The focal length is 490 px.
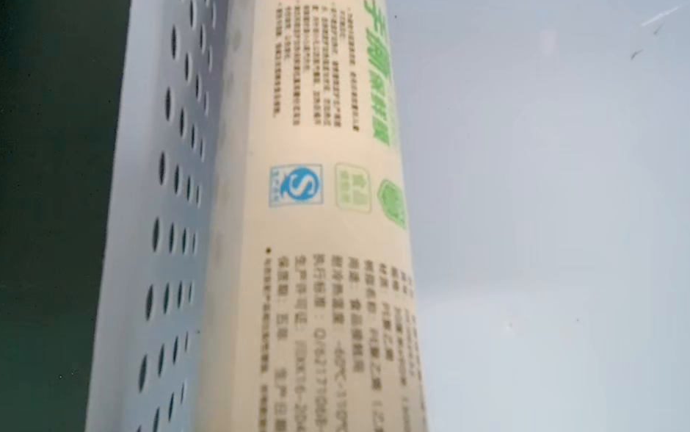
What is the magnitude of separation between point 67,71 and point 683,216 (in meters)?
0.239

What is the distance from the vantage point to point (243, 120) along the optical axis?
10.6cm

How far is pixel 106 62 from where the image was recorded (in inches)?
6.93

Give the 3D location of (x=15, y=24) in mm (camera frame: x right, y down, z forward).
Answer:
(-121, -66, 172)

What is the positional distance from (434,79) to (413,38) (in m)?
0.017

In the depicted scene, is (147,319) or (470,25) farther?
(470,25)

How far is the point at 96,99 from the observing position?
174 millimetres

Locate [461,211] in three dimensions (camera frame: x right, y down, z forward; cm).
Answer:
(4.2, -0.2, 18.6)

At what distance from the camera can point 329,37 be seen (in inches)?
4.46

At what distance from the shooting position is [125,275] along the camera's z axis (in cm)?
9.2

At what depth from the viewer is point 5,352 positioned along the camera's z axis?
16.4 centimetres

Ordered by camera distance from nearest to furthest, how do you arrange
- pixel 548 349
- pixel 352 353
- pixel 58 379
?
1. pixel 352 353
2. pixel 58 379
3. pixel 548 349

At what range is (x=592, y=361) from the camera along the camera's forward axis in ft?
0.618

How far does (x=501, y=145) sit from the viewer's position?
190 millimetres

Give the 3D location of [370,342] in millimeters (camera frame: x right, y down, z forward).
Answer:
(4, 21, 91)

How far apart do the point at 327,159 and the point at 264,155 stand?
0.042ft

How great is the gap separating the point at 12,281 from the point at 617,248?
8.69 inches

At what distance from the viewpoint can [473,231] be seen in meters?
0.186

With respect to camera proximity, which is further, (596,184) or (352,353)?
(596,184)

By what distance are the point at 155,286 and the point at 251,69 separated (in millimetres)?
51

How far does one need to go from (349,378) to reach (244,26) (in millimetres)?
81

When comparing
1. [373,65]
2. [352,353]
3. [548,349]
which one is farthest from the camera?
[548,349]
